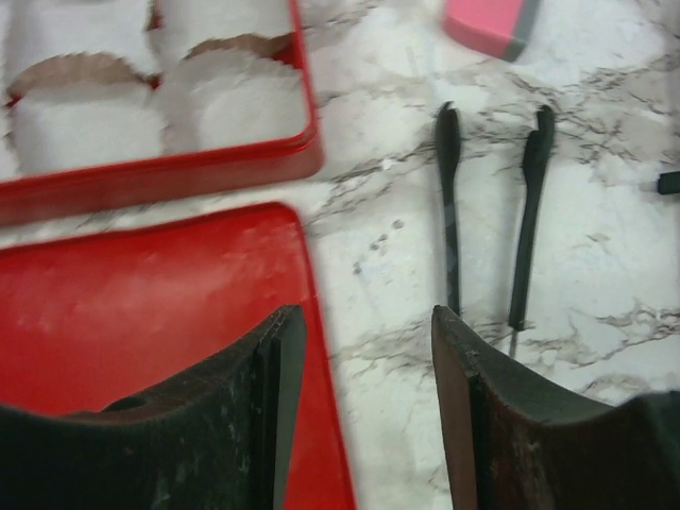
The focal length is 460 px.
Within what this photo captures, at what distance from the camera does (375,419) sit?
0.878ft

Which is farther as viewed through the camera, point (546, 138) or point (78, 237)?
point (78, 237)

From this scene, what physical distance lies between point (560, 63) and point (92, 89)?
0.277m

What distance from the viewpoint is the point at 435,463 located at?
0.265m

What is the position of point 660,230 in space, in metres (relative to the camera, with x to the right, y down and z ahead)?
(0.199, -0.016, 0.267)

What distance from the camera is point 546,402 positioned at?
0.225 ft

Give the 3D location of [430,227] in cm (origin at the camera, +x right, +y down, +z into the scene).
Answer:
(5.5, -1.6, 27.3)

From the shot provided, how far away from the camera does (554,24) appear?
277 millimetres

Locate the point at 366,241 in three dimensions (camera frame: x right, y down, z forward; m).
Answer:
(0.016, -0.008, 0.274)

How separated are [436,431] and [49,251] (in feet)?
0.807

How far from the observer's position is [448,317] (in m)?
0.125

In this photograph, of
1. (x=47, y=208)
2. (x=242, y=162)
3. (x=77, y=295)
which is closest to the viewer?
(x=242, y=162)

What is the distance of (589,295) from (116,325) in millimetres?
279

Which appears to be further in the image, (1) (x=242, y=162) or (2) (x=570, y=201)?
(2) (x=570, y=201)

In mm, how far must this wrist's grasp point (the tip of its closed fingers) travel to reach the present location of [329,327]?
125

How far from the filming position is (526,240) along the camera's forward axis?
10.23 inches

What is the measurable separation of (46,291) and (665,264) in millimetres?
368

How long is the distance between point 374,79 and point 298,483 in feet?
0.796

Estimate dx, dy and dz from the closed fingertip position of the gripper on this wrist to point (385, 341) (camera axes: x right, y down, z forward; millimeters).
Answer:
(18, 31, 121)

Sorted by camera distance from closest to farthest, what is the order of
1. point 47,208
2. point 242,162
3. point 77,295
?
point 242,162
point 47,208
point 77,295

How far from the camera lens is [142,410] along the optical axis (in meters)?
0.069

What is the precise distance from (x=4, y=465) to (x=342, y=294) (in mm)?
235

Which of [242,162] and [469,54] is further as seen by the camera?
[469,54]

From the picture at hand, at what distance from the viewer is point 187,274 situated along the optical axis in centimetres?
27.4

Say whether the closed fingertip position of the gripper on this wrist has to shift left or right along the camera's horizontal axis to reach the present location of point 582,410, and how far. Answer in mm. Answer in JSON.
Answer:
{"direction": "right", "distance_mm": 25}

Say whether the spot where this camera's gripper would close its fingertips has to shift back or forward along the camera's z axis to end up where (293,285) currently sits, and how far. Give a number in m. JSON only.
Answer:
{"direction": "forward", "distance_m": 0.123}

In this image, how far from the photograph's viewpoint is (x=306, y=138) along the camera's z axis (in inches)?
8.63
